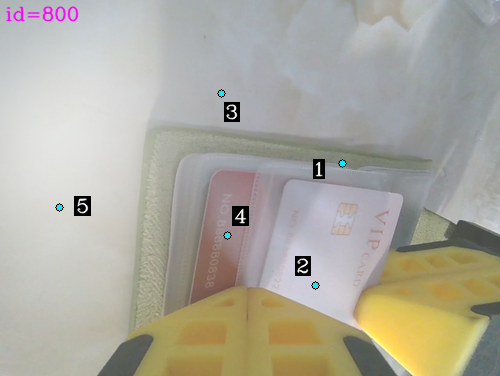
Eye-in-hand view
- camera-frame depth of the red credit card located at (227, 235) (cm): 8
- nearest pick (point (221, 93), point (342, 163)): point (221, 93)
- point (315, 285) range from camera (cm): 11
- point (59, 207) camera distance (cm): 6
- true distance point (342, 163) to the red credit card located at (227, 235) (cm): 6
